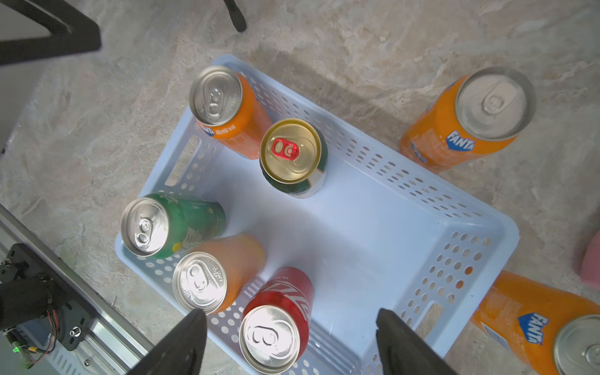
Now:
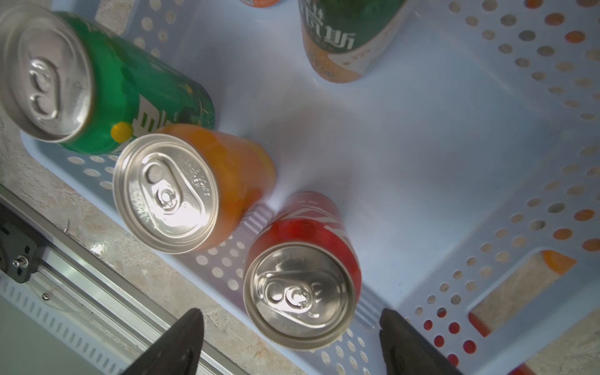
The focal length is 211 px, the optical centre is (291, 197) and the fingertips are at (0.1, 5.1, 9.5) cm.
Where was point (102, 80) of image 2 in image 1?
[172, 224]
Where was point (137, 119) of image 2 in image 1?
[185, 238]
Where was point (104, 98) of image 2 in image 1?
[172, 232]
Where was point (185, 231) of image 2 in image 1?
[208, 302]
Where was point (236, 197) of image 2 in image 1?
[236, 281]
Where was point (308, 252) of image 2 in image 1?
[275, 310]
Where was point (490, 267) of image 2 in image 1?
[411, 317]
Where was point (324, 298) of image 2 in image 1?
[285, 339]
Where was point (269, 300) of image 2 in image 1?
[254, 341]
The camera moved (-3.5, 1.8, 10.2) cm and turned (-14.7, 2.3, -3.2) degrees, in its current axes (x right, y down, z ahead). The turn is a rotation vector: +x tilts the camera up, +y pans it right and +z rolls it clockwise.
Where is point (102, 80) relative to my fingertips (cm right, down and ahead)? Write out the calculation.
In image 1: (172, 224)
Lens distortion: small, but non-square pixels can throw off triangulation
Depth by eye ≈ 10.0 cm
Right of the camera ≈ -9.0 cm
Down from the camera ≈ -5.2 cm
From the fingertips = (right, down, depth) - fingertips = (-9.0, -5.2, 10.0) - (0.1, 5.1, 9.5) = (-9.1, -10.3, 0.5) cm
If I closed now, would that point be between the fingertips? no
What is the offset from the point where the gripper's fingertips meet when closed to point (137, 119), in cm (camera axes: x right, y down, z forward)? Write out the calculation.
In image 1: (185, 238)
Lens distortion: small, but non-square pixels can throw off triangulation
Depth by eye ≈ 11.8 cm
Right of the camera ≈ -8.6 cm
Down from the camera ≈ -4.1 cm
From the fingertips = (right, down, depth) - fingertips = (-8.6, -4.1, 11.8) - (0.1, 5.1, 9.5) = (-8.7, -9.2, 2.3) cm
If I closed now, would that point be between the fingertips? no
